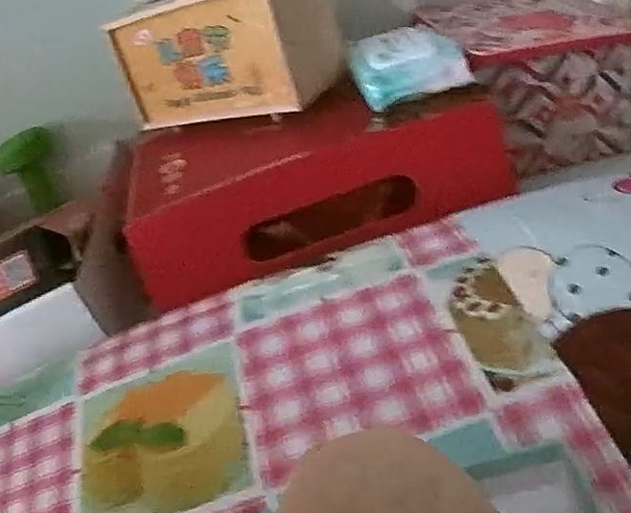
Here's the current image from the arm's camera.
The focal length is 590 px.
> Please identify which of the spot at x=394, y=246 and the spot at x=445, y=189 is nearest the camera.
the spot at x=394, y=246
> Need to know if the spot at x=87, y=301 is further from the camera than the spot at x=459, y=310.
yes
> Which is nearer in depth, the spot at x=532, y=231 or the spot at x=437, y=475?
the spot at x=437, y=475
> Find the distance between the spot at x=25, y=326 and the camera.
roughly 0.442 meters
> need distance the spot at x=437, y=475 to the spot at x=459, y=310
roughly 0.235 meters
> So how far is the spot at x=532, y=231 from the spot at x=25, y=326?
roughly 0.391 meters
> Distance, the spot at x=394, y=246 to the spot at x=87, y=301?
roughly 0.244 meters
